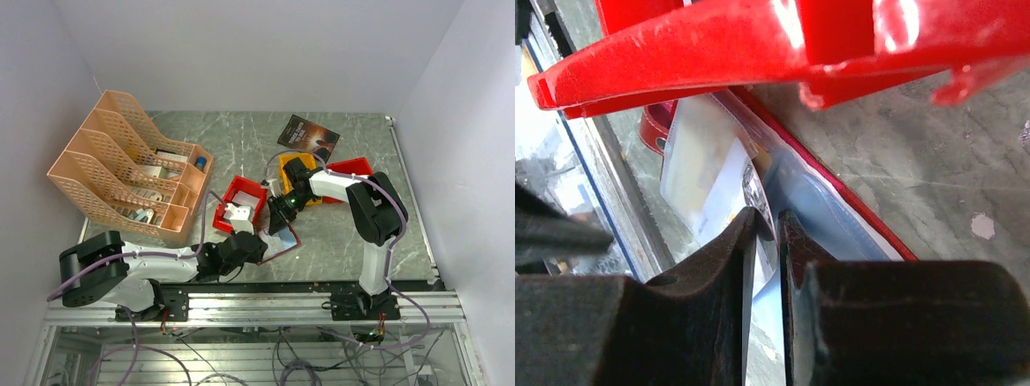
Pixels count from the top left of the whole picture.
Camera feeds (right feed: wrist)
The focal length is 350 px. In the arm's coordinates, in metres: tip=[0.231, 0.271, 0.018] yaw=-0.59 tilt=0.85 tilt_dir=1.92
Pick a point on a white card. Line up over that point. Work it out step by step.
White card: at (730, 189)
Spot straight below the gripper: (775, 210)
Error right in the image ≈ -0.025 m
Error up in the image ≈ 0.003 m
Image right, in the arm's axes = (cos(yaw), sin(yaw)) = (cos(-0.59), sin(-0.59)) = (0.831, -0.556)
Image up, in the arm's axes = (-sin(yaw), cos(yaw)) = (0.556, 0.831)
Move = error right · image right + error up · image up = -0.025 · (0.831, -0.556) + 0.003 · (0.556, 0.831) = (-0.019, 0.016) m
New position = tip + move = (0.231, 0.271) + (-0.019, 0.016) = (0.212, 0.287) m
Distance to move = √((-0.019)² + 0.016²) = 0.025 m
Lined up already (within 0.02 m)? 0.025 ≥ 0.02, so no
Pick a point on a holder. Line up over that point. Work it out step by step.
Holder: at (850, 218)
Spot straight below the gripper: (775, 210)
Error right in the image ≈ 0.034 m
Error up in the image ≈ 0.008 m (measured parallel to the ground, though from here the point appears below the landing spot)
Image right, in the arm's axes = (cos(yaw), sin(yaw)) = (cos(-0.59), sin(-0.59)) = (0.831, -0.556)
Image up, in the arm's axes = (-sin(yaw), cos(yaw)) = (0.556, 0.831)
Move = error right · image right + error up · image up = 0.034 · (0.831, -0.556) + 0.008 · (0.556, 0.831) = (0.033, -0.012) m
New position = tip + move = (0.231, 0.271) + (0.033, -0.012) = (0.264, 0.259) m
Distance to move = √(0.033² + (-0.012)²) = 0.035 m
Lined up already (within 0.02 m)? 0.035 ≥ 0.02, so no
